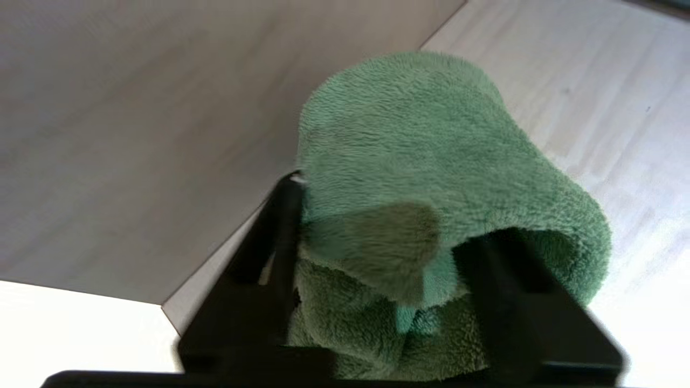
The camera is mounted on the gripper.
Find the distance between the tabletop seen at (620, 81) and the camera. I need it in inches.
About 7.5 inches.
Find the distance between the point at (157, 257) and the tabletop seen at (620, 81). I need it in inches.
About 10.2 inches.
Give an estimate of the distance between the point at (287, 115) and the point at (243, 82). I need it in inches.
About 1.4 inches.
What's the z-distance of the point at (630, 61) from the camera? I need it in inches.
About 7.6 inches.
Is the point at (192, 189) nearer than 4.5 inches to the camera or not?
No.
